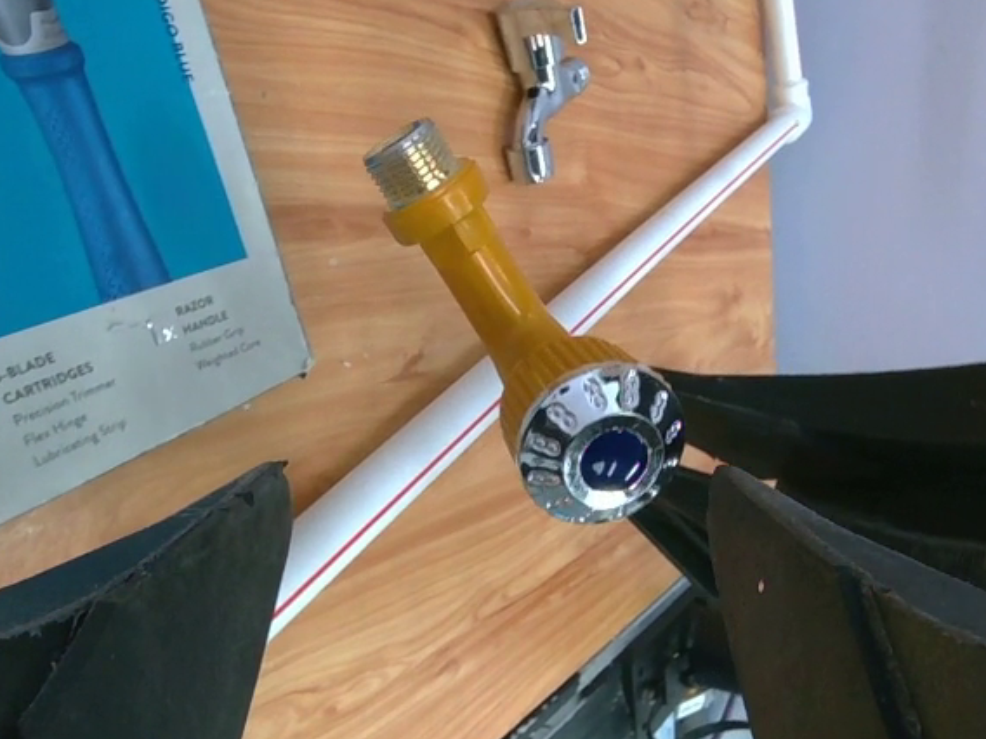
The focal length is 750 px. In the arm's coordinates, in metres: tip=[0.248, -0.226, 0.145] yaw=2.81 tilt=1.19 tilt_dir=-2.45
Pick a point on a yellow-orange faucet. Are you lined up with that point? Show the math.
Yellow-orange faucet: pixel (591, 410)
Where the gripper would land, going straight down: (142, 447)
Error right in the image ≈ 0.015 m
Error up in the image ≈ 0.014 m
Image right, in the arm's axes = (cos(yaw), sin(yaw)) = (cos(2.81), sin(2.81)) = (-0.946, 0.326)
Image up, in the arm's axes = (-sin(yaw), cos(yaw)) = (-0.326, -0.946)
Move = error right × image right + error up × image up = 0.015 × (-0.946, 0.326) + 0.014 × (-0.326, -0.946) = (-0.019, -0.008) m
New position = tip + move = (0.248, -0.226) + (-0.019, -0.008) = (0.229, -0.234) m
Length of the move = √((-0.019)² + (-0.008)²) = 0.021 m
Lined up (within 0.02 m)? 0.021 ≥ 0.02, so no
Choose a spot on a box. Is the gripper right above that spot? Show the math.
Box: pixel (18, 262)
Where the gripper would land, going straight down: (142, 447)
Error right in the image ≈ -0.048 m
Error up in the image ≈ 0.047 m
Image right, in the arm's axes = (cos(yaw), sin(yaw)) = (cos(2.81), sin(2.81)) = (-0.946, 0.326)
Image up, in the arm's axes = (-sin(yaw), cos(yaw)) = (-0.326, -0.946)
Move = error right × image right + error up × image up = -0.048 × (-0.946, 0.326) + 0.047 × (-0.326, -0.946) = (0.030, -0.060) m
New position = tip + move = (0.248, -0.226) + (0.030, -0.060) = (0.278, -0.286) m
Length of the move = √(0.030² + (-0.060)²) = 0.067 m
Lined up (within 0.02 m)? 0.067 ≥ 0.02, so no
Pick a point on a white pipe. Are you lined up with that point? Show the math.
White pipe: pixel (335, 529)
Where the gripper would land, going straight down: (142, 447)
Error right in the image ≈ 0.059 m
Error up in the image ≈ -0.030 m
Image right, in the arm's axes = (cos(yaw), sin(yaw)) = (cos(2.81), sin(2.81)) = (-0.946, 0.326)
Image up, in the arm's axes = (-sin(yaw), cos(yaw)) = (-0.326, -0.946)
Move = error right × image right + error up × image up = 0.059 × (-0.946, 0.326) + (-0.030) × (-0.326, -0.946) = (-0.046, 0.048) m
New position = tip + move = (0.248, -0.226) + (-0.046, 0.048) = (0.202, -0.178) m
Length of the move = √((-0.046)² + 0.048²) = 0.066 m
Lined up (within 0.02 m)? 0.066 ≥ 0.02, so no
